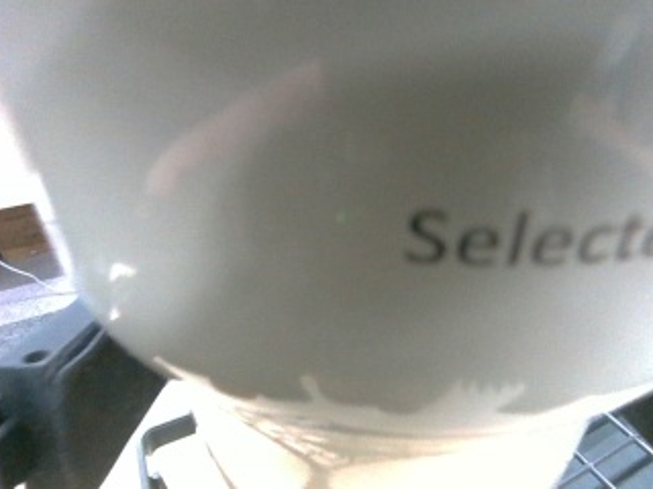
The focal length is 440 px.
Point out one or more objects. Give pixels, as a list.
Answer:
- cup (358, 204)
- basket (623, 449)

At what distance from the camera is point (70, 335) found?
0.221ft

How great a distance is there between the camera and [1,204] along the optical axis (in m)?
1.22

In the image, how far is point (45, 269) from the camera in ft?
5.10

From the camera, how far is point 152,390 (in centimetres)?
8.4

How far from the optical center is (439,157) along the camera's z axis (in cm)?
3.9

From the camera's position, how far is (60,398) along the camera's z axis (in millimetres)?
61

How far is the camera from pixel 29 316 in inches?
53.54

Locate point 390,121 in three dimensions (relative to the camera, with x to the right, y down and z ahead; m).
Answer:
(0.006, -0.011, 0.039)

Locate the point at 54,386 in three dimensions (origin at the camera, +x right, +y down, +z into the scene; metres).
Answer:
(-0.037, 0.019, 0.061)

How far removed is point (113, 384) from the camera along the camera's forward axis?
0.238 ft

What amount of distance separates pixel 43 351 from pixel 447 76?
6.4cm
